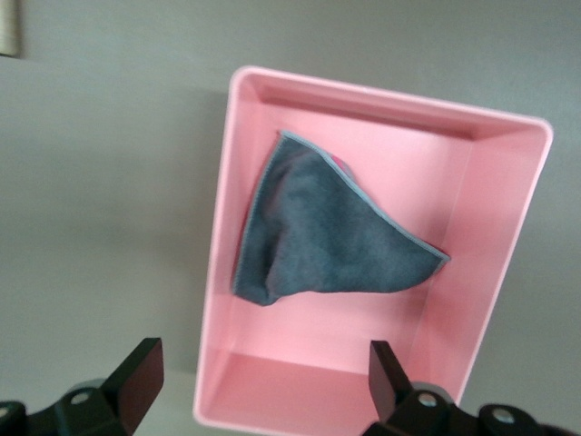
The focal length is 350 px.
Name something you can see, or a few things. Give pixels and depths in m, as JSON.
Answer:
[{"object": "bin", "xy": [507, 200], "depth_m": 0.299}]

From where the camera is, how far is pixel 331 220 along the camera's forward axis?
37.3 centimetres

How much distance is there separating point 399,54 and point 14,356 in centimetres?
56.5

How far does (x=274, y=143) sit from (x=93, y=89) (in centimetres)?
19.0

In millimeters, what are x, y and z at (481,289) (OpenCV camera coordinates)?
(171, 63, 315)

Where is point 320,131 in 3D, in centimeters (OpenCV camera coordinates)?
(2.9, -9.0, 36.0)

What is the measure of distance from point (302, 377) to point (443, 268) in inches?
8.03

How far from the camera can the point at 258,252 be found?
38.0cm

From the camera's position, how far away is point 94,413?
0.319 feet

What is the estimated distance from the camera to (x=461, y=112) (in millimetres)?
271

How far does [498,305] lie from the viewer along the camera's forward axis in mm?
404

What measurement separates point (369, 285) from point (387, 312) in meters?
0.049

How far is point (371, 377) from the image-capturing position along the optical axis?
14.3 centimetres

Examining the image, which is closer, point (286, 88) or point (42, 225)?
point (286, 88)

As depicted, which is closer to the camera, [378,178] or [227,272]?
[227,272]

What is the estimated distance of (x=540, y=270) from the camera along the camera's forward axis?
39.1cm

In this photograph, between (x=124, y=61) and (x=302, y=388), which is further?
(x=302, y=388)

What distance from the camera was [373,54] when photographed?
1.113 feet
